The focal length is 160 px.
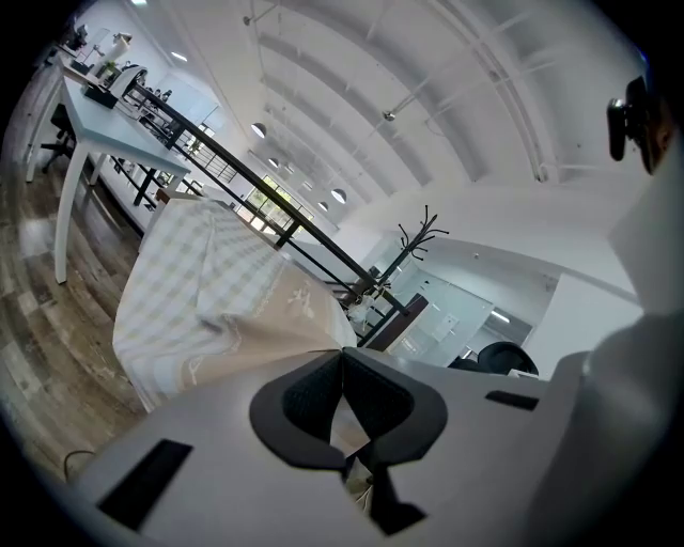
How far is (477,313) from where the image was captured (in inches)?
109.86

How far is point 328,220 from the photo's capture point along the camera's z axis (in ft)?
22.001

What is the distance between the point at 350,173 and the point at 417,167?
2.263m

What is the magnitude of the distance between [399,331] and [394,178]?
3.943 meters

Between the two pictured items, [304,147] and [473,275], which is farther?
[304,147]

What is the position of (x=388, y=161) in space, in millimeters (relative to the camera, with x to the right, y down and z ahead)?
(1194, -2745, 3531)

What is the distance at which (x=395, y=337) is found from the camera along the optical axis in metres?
1.880

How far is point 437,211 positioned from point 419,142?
142.1cm

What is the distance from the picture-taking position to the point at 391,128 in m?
2.594

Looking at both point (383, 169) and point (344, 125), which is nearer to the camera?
point (344, 125)

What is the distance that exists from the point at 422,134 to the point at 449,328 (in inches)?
156.35

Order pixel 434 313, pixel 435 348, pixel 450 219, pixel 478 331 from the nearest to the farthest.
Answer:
pixel 450 219 < pixel 478 331 < pixel 435 348 < pixel 434 313

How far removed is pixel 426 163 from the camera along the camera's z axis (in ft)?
9.395

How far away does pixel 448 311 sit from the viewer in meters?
3.358

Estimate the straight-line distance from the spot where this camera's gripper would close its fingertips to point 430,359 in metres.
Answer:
3.952

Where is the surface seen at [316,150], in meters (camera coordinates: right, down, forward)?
(-0.765, -3.850, 4.421)

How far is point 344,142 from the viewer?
370.5 centimetres

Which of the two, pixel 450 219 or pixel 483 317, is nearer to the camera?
pixel 450 219

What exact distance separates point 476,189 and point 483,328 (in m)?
2.774

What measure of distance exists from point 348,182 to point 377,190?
44.36 inches

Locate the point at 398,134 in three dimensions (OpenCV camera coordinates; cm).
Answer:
(116.9, -280.6, 262.4)

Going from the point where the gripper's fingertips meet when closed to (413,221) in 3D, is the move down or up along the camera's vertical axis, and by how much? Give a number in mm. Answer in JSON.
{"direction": "up", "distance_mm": 1056}

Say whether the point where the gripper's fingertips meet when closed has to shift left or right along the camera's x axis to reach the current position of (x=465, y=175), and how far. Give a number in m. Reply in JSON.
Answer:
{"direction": "right", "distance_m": 2.272}

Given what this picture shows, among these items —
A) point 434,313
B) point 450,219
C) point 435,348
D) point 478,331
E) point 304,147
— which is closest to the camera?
point 450,219

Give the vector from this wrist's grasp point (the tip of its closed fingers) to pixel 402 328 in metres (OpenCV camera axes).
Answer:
(0.747, 0.659, 1.746)

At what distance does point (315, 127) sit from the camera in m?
3.608

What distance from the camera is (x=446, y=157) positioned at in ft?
7.529
